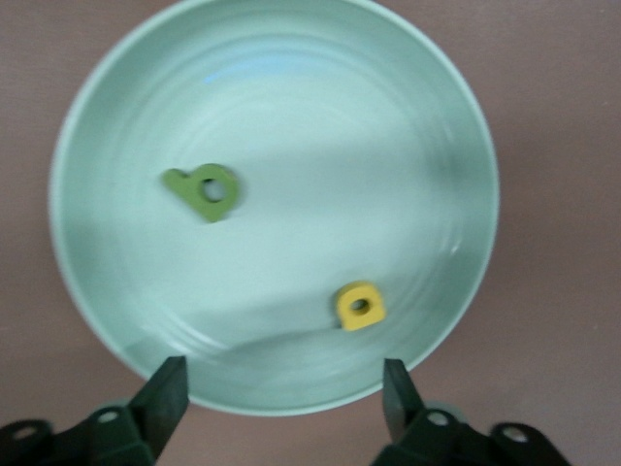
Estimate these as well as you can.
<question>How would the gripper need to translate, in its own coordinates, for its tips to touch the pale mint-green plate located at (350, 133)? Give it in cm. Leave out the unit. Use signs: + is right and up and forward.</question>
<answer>2.9, 10.6, 2.9</answer>
